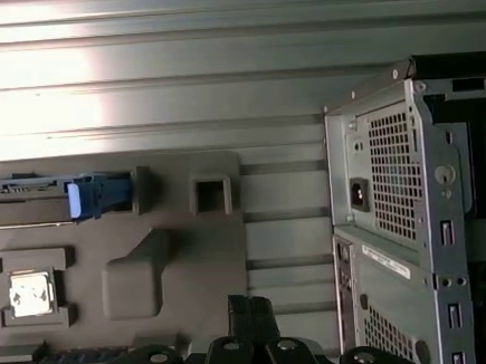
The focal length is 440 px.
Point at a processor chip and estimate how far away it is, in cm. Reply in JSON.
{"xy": [31, 291], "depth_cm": 35.1}
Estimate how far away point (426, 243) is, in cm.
20.6
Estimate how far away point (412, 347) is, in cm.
22.8
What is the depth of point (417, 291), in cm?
21.9
